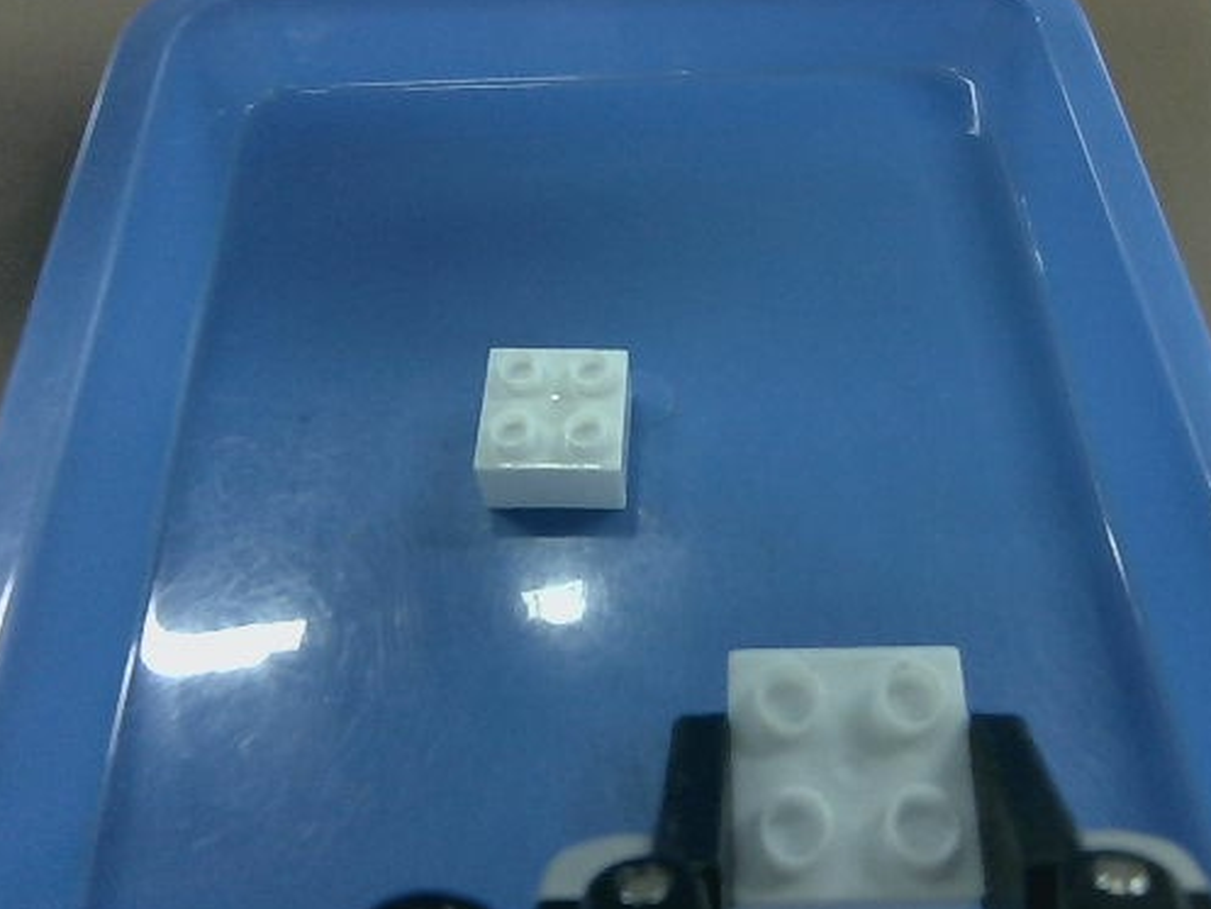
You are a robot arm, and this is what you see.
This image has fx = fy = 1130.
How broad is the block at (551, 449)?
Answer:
1.2 in.
